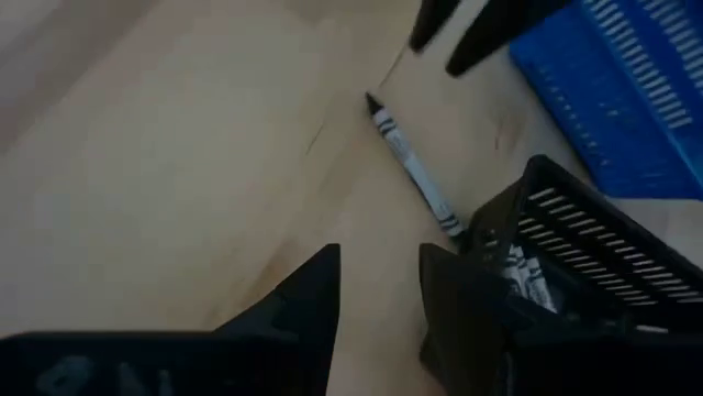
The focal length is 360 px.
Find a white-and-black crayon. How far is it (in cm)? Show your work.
Location: (450, 223)
Endpoints: (365, 95), (459, 237)
Size in the image = sqrt((459 - 365)^2 + (237 - 95)^2) = 170 px
Actual size ≈ 9.2 cm
Depth = focal length * actual size / size in the image = 360 * 9.2 / 170 = 19.5 cm
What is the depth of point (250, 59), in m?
0.175
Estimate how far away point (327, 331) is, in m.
0.081
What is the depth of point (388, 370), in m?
0.170
